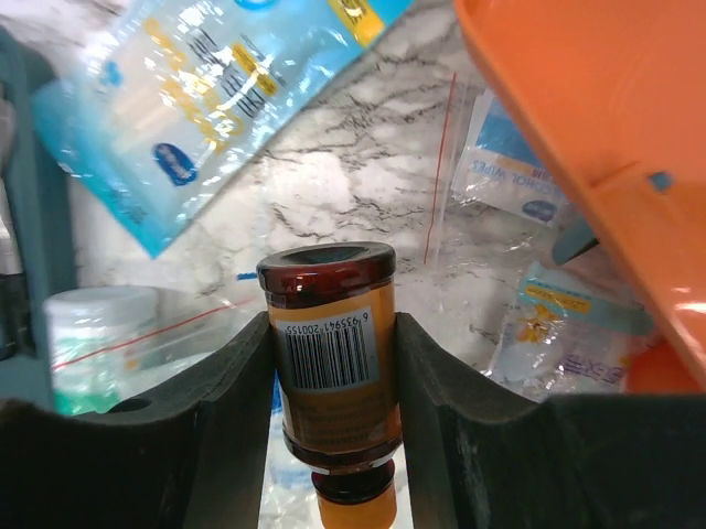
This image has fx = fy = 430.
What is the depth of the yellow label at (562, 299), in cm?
18.7
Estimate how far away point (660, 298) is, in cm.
9.8
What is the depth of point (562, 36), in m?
0.117
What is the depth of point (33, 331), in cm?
23.2
